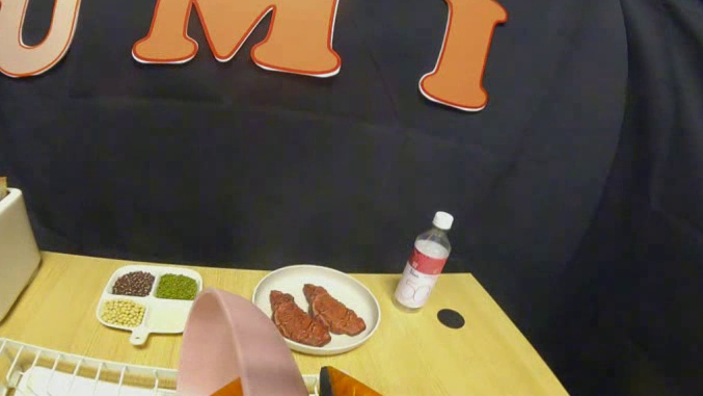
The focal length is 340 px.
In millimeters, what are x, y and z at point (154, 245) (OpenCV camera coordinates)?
(-378, 100, 571)

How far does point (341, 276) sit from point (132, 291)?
0.33 meters

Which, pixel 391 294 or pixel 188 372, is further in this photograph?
pixel 391 294

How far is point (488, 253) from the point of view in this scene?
752mm

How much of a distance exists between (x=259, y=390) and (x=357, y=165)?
20.80 inches

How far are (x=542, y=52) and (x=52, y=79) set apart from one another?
0.96 meters

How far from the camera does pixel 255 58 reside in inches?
18.99

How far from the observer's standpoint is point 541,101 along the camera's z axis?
63.1 centimetres

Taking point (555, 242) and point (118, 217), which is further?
point (555, 242)

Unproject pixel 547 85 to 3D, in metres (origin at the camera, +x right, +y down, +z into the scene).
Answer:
(0.441, -0.290, 0.619)

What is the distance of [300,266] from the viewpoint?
539 millimetres

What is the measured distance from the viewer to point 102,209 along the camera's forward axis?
0.52 meters

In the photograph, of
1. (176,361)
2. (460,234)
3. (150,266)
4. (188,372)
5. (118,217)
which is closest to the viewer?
(188,372)

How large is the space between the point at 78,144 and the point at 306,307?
519 mm

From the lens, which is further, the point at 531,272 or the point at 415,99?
the point at 531,272

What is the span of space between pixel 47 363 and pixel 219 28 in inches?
23.49

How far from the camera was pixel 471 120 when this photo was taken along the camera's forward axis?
61.7 centimetres

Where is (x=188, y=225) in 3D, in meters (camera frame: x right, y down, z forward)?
(-0.297, 0.053, 0.570)

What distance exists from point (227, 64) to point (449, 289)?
0.60 m

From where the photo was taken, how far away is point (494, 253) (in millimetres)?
753

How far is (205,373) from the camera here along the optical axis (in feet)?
0.61

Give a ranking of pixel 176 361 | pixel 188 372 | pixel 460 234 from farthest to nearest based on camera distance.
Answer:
pixel 460 234
pixel 176 361
pixel 188 372

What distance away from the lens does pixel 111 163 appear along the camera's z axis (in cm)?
49.1
